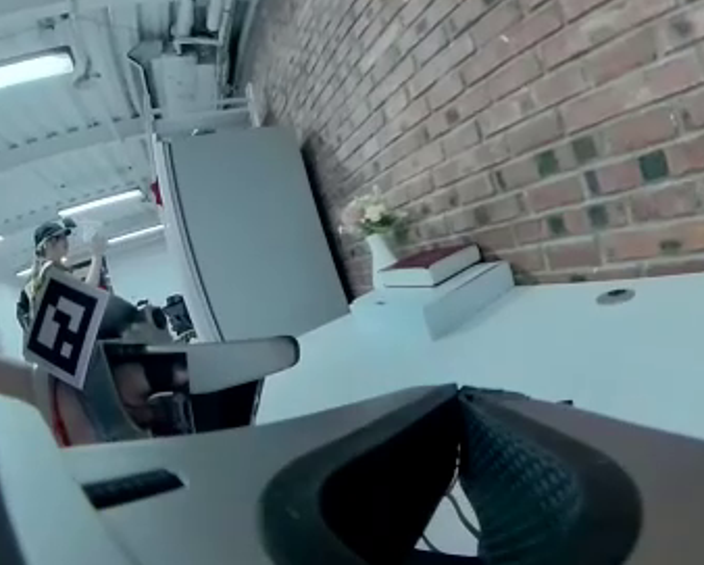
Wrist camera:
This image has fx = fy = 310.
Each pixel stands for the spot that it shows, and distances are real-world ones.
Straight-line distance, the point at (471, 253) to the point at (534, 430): 63.8 centimeters.
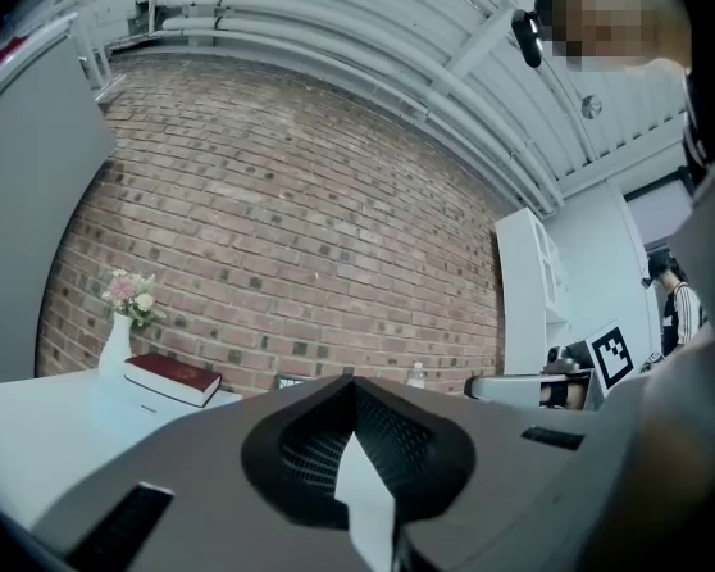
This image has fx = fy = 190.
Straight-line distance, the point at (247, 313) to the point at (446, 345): 84.3 centimeters.
